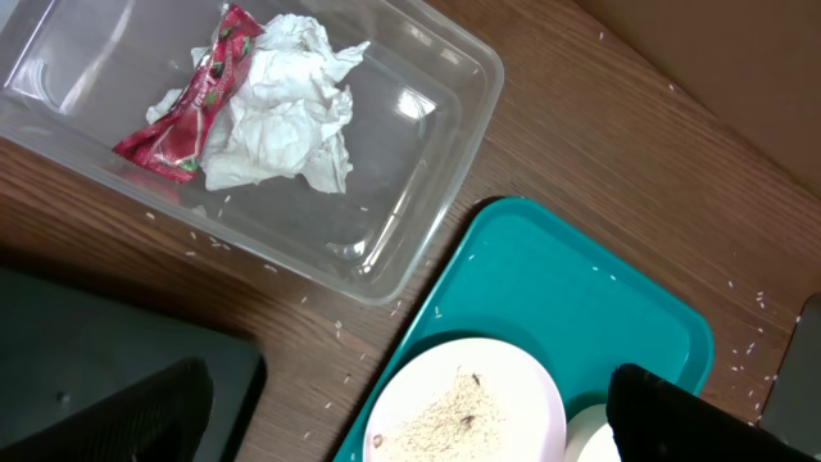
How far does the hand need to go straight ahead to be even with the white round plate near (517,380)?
around 21.4 centimetres

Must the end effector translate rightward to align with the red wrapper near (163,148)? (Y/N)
N

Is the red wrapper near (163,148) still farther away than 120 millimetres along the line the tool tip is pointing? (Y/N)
Y

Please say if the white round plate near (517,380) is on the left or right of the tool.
right

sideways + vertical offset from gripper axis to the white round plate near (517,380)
9.8 centimetres to the right; 22.0 centimetres down

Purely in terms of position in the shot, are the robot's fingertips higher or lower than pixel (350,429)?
higher

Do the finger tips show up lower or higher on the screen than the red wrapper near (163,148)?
lower

